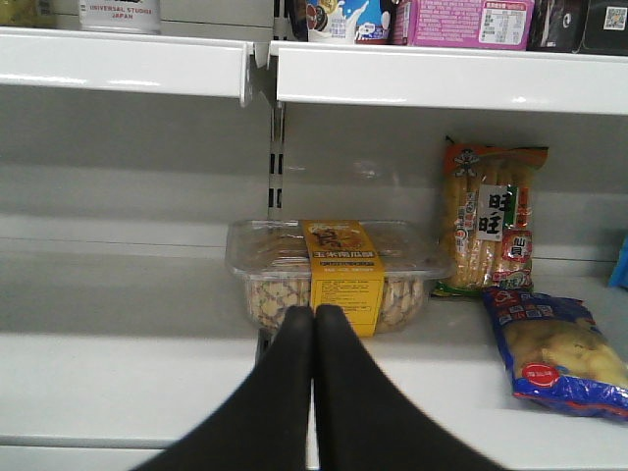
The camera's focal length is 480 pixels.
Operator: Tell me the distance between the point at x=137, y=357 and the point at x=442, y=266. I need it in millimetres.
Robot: approx. 318 mm
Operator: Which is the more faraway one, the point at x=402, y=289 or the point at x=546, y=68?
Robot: the point at x=402, y=289
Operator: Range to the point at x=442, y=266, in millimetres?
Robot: approx. 505 mm
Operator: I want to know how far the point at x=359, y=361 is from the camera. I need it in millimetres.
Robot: approx. 89 mm
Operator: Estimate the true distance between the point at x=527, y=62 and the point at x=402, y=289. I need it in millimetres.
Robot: approx. 282 mm
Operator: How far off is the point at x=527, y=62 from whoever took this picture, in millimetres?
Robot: approx. 263 mm
